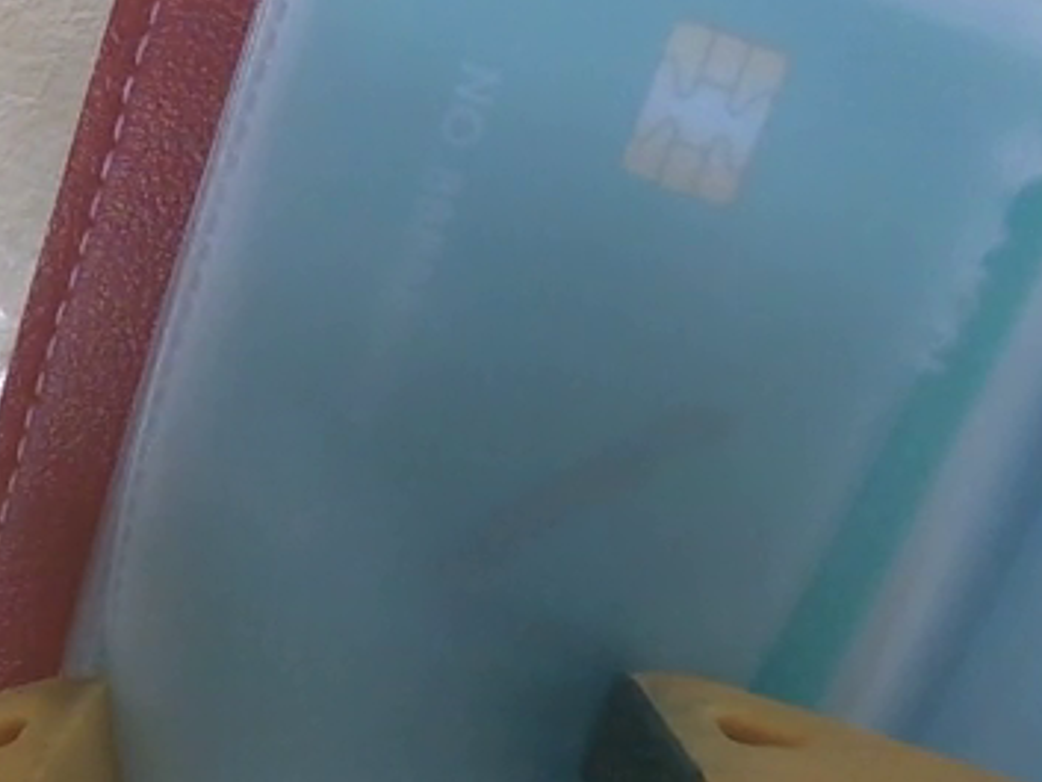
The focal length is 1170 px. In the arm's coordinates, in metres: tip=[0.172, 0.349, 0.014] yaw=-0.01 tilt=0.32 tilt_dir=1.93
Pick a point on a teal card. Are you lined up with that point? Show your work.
Teal card: pixel (606, 287)
Where the gripper would land: (373, 727)
Offset right in the picture ≈ 0.017 m
Offset up in the picture ≈ 0.037 m
Picture right, in the arm's axes = (cos(yaw), sin(yaw)) = (cos(-0.01), sin(-0.01)) = (1.000, -0.010)
Picture up, in the arm's axes = (-sin(yaw), cos(yaw)) = (0.010, 1.000)
Move = offset right * picture right + offset up * picture up = 0.017 * (1.000, -0.010) + 0.037 * (0.010, 1.000) = (0.017, 0.037) m
Target = tip + move = (0.172, 0.349) + (0.017, 0.037) = (0.189, 0.386) m
Distance to move = sqrt(0.017^2 + 0.037^2) = 0.041 m
Lined up (within 0.02 m)? 0.041 >= 0.02, so no
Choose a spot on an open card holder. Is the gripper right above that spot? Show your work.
Open card holder: pixel (90, 317)
Where the gripper would land: (373, 727)
Offset right in the picture ≈ -0.022 m
Offset up in the picture ≈ 0.033 m
Picture right, in the arm's axes = (cos(yaw), sin(yaw)) = (cos(-0.01), sin(-0.01)) = (1.000, -0.010)
Picture up, in the arm's axes = (-sin(yaw), cos(yaw)) = (0.010, 1.000)
Move = offset right * picture right + offset up * picture up = -0.022 * (1.000, -0.010) + 0.033 * (0.010, 1.000) = (-0.022, 0.033) m
Target = tip + move = (0.172, 0.349) + (-0.022, 0.033) = (0.150, 0.382) m
Distance to move = sqrt((-0.022)^2 + 0.033^2) = 0.040 m
Lined up (within 0.02 m)? 0.040 >= 0.02, so no
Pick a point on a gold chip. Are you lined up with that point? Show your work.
Gold chip: pixel (704, 110)
Where the gripper would land: (373, 727)
Offset right in the picture ≈ 0.024 m
Offset up in the picture ≈ 0.049 m
Picture right, in the arm's axes = (cos(yaw), sin(yaw)) = (cos(-0.01), sin(-0.01)) = (1.000, -0.010)
Picture up, in the arm's axes = (-sin(yaw), cos(yaw)) = (0.010, 1.000)
Move = offset right * picture right + offset up * picture up = 0.024 * (1.000, -0.010) + 0.049 * (0.010, 1.000) = (0.024, 0.049) m
Target = tip + move = (0.172, 0.349) + (0.024, 0.049) = (0.196, 0.398) m
Distance to move = sqrt(0.024^2 + 0.049^2) = 0.055 m
Lined up (within 0.02 m)? 0.055 >= 0.02, so no
